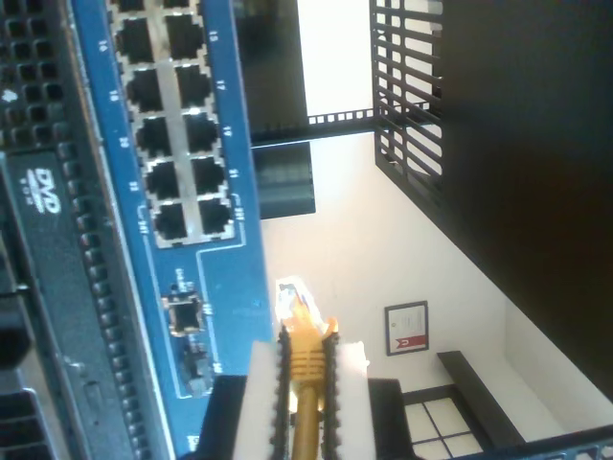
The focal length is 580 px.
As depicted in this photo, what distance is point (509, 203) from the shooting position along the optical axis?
354mm

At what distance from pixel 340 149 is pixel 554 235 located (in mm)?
3834

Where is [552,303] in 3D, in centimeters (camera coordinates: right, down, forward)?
(13.1, 4.1, 32.2)

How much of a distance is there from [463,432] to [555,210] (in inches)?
173.12

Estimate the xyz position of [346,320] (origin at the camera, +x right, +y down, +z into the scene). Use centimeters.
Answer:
(26.5, 75.8, 476.5)

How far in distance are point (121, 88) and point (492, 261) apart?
0.932 feet

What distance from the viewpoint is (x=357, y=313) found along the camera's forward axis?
4.722m

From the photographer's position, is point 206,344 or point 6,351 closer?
point 6,351

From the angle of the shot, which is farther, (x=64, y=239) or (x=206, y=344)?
(x=206, y=344)

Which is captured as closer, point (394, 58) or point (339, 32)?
point (394, 58)

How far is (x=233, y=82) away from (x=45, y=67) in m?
0.052

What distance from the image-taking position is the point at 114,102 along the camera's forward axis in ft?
0.572

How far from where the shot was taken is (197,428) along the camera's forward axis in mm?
222

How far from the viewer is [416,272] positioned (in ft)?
15.279

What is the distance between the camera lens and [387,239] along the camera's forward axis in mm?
4460

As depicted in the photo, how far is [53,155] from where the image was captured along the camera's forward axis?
0.547 ft

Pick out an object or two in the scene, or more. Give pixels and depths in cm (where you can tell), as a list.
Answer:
- port block [177,125]: 18.1 cm
- yellow cable [307,402]

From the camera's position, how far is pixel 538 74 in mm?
303
